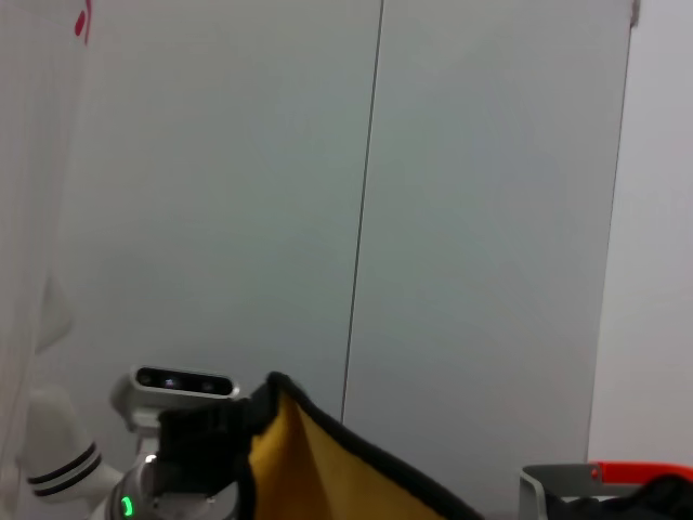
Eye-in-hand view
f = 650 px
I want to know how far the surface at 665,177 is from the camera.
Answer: 91 centimetres, roughly.
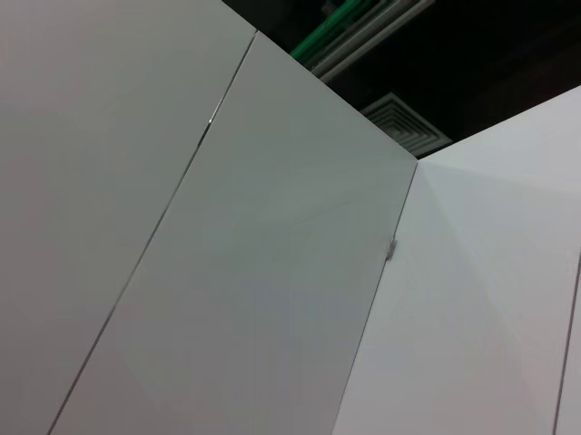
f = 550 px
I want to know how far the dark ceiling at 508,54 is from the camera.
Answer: 301 centimetres, roughly.
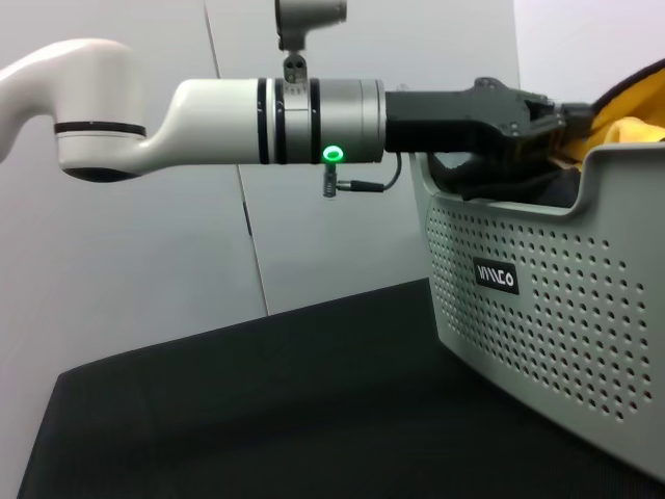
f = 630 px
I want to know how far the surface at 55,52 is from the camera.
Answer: 37 centimetres, roughly.
